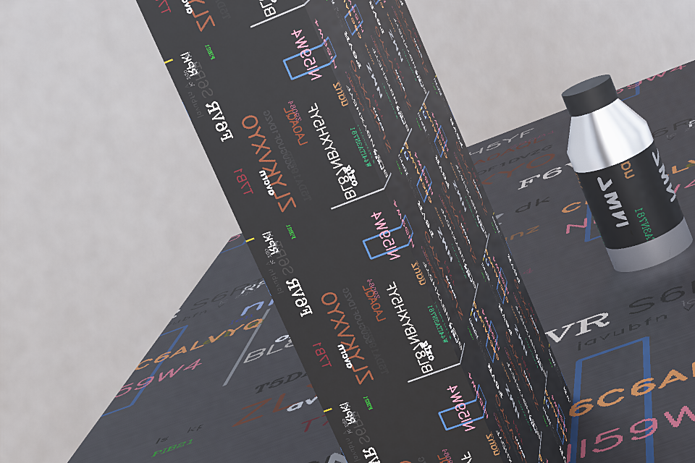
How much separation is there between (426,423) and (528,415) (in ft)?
0.310

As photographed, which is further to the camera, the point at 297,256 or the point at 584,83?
the point at 584,83

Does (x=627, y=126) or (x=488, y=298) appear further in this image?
(x=627, y=126)

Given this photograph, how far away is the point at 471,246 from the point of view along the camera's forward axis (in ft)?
2.458

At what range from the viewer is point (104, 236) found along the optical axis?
3709 millimetres

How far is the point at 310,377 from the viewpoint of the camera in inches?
25.74

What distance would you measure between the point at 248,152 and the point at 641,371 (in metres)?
0.298

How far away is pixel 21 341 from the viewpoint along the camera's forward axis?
353.1 centimetres

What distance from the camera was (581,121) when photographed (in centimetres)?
98.7

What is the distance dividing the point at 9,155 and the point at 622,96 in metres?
2.315

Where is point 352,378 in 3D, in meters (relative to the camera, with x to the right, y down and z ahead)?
(0.002, 0.056, 0.651)

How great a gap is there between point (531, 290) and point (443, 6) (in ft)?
11.720

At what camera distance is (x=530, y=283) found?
1.060 metres

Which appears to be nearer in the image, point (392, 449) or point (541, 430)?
point (392, 449)

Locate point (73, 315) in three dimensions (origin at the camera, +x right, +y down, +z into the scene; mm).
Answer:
(-575, 177, 3627)

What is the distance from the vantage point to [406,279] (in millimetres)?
637

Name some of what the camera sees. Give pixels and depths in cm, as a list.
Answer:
- bottle (622, 178): 98.1 cm

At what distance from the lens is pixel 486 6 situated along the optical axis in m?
4.682
